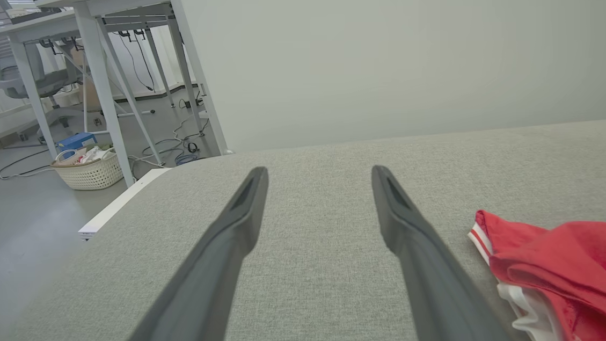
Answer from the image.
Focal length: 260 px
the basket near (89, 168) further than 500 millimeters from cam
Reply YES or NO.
YES.

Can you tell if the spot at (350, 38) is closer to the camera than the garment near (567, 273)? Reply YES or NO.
NO.

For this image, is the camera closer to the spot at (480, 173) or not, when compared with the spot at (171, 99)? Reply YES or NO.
YES.

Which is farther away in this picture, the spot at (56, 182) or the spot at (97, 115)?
The spot at (97, 115).

